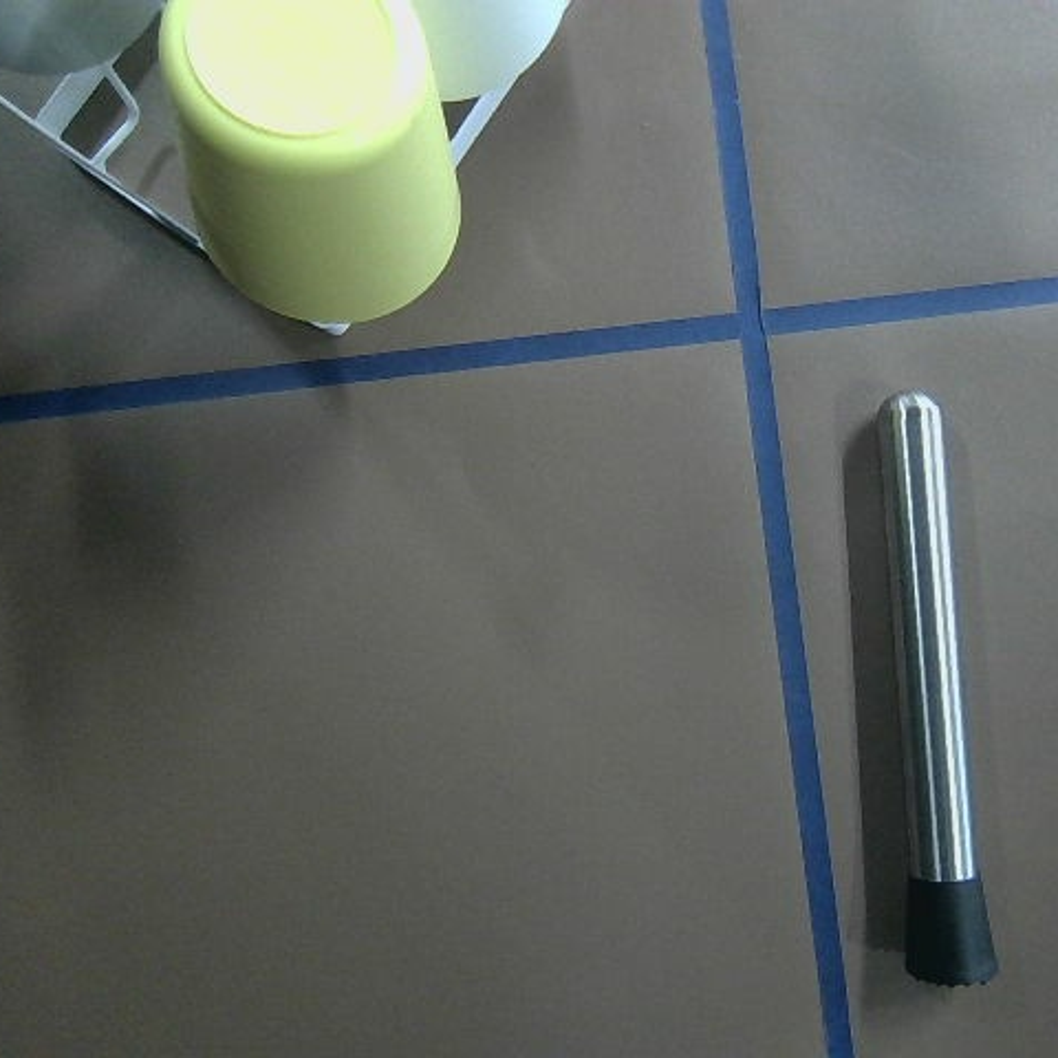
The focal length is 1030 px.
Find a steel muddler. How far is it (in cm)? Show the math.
Position in the image: (929, 704)
Edge pixels: (894, 398), (953, 986)
Size in the image = sqrt((953 - 894)**2 + (986 - 398)**2) = 591 px
Actual size ~ 20.6 cm
Distance from the camera = focal length * actual size / size in the image = 1030 * 20.6 / 591 = 35.9 cm
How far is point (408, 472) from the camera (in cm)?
37.6
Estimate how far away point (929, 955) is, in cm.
35.7
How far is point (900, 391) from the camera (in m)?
0.381
